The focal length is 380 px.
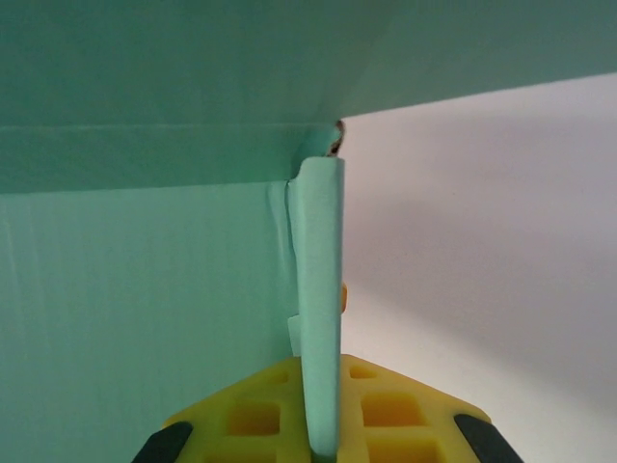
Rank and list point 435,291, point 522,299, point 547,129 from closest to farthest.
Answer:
point 522,299
point 435,291
point 547,129

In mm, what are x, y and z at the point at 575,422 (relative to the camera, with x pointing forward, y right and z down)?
(206, 146, 105)

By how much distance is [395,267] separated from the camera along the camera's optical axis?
0.336 meters

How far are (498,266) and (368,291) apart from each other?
0.108 meters

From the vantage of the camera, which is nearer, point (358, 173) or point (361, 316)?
point (361, 316)

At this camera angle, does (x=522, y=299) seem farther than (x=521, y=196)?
No

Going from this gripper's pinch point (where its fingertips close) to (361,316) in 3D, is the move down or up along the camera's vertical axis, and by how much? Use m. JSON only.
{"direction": "down", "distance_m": 0.038}

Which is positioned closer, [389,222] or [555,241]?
[555,241]

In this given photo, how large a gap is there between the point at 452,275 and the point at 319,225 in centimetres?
27.2

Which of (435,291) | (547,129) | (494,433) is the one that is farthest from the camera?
(547,129)

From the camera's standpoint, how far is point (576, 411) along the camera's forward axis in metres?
0.208

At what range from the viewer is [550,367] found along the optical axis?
0.227 meters

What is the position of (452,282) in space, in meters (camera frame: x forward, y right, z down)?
(0.297, 0.112, 0.040)

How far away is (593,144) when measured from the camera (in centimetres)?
30.0

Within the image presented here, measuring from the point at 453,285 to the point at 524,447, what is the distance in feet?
0.378

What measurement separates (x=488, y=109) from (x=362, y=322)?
0.258m

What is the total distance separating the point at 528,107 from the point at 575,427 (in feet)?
0.931

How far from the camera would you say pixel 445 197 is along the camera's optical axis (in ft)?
1.156

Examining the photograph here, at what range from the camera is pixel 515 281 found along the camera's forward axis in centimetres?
27.0

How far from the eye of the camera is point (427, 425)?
2.38 inches

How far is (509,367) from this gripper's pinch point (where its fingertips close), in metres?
0.199

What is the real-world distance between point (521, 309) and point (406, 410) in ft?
0.741

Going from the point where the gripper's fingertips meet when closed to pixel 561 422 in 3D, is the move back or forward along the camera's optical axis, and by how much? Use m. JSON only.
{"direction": "forward", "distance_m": 0.115}

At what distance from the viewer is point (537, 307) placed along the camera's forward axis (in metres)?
0.251

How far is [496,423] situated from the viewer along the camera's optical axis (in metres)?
0.225

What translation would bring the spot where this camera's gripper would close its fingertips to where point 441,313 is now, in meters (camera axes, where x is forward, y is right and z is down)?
(0.192, 0.098, 0.027)

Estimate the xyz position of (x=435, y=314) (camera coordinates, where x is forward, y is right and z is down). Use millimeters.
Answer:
(288, 96, 64)
